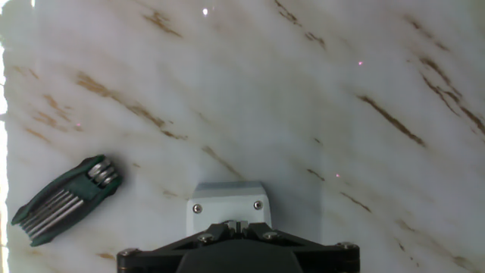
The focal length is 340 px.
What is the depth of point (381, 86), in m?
0.358
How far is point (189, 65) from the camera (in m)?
0.350
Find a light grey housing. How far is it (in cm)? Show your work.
Location: (226, 204)
Edges: (186, 210), (268, 201)
Span in the image = √((268 - 186)² + (210 - 201)²) = 82 px
True span ≈ 6.9 cm
Depth = focal length · true span / span in the image = 340 · 6.9 / 82 = 28.6 cm
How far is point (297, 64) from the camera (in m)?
0.354
